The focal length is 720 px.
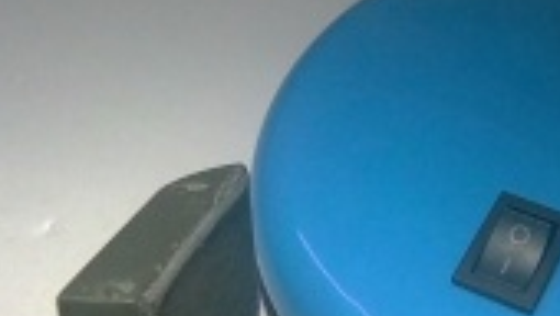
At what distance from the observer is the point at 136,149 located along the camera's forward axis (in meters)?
0.193

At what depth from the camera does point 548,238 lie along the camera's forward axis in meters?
0.119

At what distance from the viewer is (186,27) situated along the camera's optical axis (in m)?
0.222

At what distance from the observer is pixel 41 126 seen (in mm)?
207

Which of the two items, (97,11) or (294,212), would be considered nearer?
(294,212)

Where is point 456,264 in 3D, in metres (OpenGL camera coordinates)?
(0.031, -0.019, -0.122)

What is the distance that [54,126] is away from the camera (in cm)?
20.6

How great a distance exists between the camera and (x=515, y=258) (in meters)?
0.118

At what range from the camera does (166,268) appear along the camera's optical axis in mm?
75

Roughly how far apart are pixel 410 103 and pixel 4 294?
0.100 meters

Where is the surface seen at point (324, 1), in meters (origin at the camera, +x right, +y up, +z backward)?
(0.014, 0.046, -0.217)

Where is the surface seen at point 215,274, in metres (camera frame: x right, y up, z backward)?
(-0.007, -0.014, -0.086)

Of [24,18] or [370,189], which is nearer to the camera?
[370,189]

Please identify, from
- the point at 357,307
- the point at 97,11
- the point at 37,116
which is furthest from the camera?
the point at 97,11

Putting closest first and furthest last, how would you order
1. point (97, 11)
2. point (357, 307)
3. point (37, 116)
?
point (357, 307) < point (37, 116) < point (97, 11)

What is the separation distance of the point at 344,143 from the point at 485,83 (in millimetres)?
32

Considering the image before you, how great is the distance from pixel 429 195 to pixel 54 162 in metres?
0.106

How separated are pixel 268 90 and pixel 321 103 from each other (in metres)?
0.045

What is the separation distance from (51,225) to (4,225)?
1.2 centimetres

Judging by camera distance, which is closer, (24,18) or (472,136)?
(472,136)

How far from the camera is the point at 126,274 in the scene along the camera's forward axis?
0.075 m

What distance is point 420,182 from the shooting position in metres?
0.134
